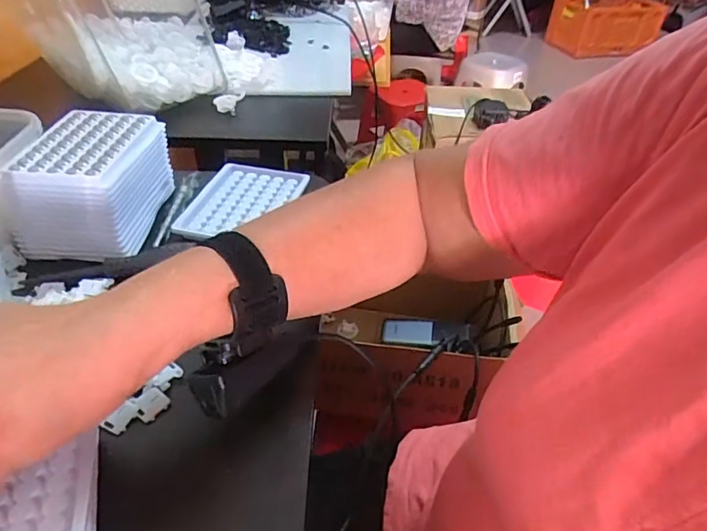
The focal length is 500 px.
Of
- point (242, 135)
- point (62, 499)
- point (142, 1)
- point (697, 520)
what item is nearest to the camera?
point (697, 520)

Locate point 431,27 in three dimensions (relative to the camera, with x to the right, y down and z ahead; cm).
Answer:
(35.3, -107.7, 227.2)

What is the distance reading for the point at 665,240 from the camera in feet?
0.719

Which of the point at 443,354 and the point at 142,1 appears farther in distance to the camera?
the point at 142,1

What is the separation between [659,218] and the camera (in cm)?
22.2

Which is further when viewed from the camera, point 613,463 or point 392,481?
point 392,481

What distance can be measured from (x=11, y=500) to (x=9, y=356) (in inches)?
3.83

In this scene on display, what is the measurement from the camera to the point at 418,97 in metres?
2.059

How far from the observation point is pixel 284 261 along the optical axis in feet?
0.973

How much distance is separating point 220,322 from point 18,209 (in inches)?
10.33

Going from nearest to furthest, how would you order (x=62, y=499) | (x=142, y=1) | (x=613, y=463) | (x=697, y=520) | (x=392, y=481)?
(x=697, y=520), (x=613, y=463), (x=62, y=499), (x=392, y=481), (x=142, y=1)

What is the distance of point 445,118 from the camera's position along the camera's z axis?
134.5cm

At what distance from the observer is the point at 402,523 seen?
0.440 meters

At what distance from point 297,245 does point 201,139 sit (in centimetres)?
39.4

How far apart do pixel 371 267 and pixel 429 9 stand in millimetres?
2232

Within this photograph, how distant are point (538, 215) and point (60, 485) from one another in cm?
29.3

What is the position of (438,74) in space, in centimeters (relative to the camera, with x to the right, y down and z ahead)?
(45.4, -101.8, 267.9)

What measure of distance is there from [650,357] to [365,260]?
172 millimetres

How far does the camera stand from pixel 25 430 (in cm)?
21.3

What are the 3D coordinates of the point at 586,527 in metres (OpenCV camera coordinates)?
(0.100, 0.112, 0.217)

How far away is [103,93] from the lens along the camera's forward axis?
64.3cm

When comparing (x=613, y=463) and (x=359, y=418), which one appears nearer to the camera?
(x=613, y=463)

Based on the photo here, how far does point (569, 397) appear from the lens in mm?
236
